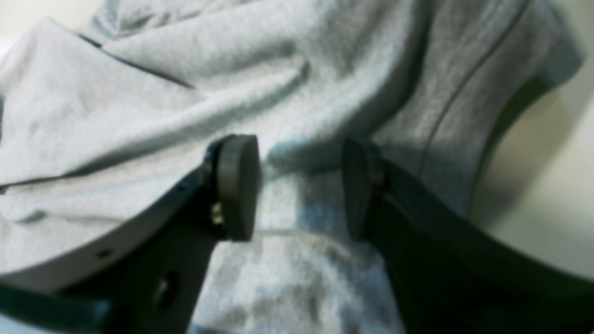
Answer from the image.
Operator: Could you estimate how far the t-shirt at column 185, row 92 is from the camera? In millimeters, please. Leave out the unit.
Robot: 153
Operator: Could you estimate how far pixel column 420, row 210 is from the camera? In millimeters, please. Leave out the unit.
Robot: 69
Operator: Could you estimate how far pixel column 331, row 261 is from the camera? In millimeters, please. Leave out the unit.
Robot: 130
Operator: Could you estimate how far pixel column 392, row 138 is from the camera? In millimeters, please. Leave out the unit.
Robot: 119
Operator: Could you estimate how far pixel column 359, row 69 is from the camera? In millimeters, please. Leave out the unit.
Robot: 114
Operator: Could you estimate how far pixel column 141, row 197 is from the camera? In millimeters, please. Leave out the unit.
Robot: 159
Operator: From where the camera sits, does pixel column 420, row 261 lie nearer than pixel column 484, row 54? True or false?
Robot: true
